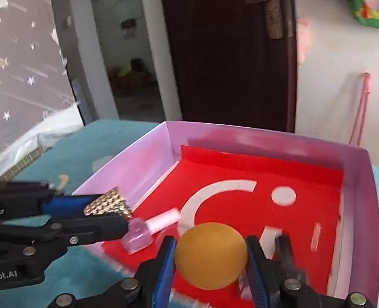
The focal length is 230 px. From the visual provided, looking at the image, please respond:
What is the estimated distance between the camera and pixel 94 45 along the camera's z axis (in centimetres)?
202.6

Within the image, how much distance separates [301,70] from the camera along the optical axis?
1026 millimetres

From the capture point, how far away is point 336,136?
1077 millimetres

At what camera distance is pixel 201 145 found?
35.5 centimetres

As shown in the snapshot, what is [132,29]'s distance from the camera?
3.879m

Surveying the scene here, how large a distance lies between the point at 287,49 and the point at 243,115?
1.415ft

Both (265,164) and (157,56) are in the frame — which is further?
(157,56)

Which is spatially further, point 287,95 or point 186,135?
point 287,95

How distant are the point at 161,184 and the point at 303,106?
3.546 ft

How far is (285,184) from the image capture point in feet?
0.925

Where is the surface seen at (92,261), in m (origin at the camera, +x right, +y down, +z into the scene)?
(-0.122, 0.126, 0.235)

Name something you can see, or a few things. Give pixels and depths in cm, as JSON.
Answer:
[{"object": "box", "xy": [360, 224], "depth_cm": 17.9}, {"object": "pink bottle", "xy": [143, 231], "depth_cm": 23.5}, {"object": "cylinder", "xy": [108, 205], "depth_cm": 14.4}, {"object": "orange disc", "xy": [211, 254], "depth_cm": 10.2}]

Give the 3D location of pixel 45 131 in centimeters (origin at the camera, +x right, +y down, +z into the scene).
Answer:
(-50.5, -9.5, 67.7)

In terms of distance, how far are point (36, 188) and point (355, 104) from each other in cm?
127.6

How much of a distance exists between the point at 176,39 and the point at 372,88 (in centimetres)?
110.8

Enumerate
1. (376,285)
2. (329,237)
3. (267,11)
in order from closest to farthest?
(376,285) < (329,237) < (267,11)

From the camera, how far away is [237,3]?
2.610 ft

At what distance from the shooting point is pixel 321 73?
3.167ft
